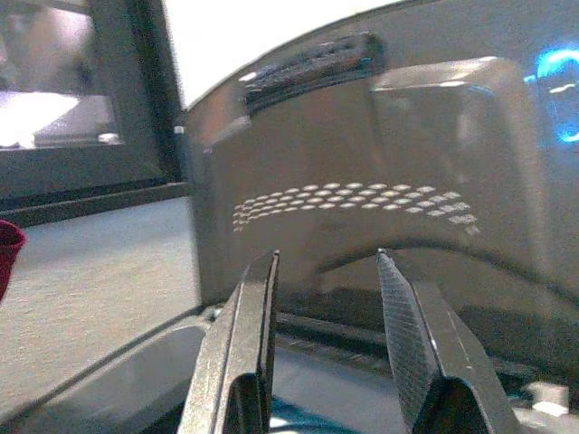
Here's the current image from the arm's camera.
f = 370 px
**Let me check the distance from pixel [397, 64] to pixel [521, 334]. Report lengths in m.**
0.224 meters

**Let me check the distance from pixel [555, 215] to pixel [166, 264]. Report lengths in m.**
0.561 meters

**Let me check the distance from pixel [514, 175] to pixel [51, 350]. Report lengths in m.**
0.564 meters

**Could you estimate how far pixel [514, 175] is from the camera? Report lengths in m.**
0.254 meters

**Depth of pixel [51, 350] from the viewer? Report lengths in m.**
0.483 meters

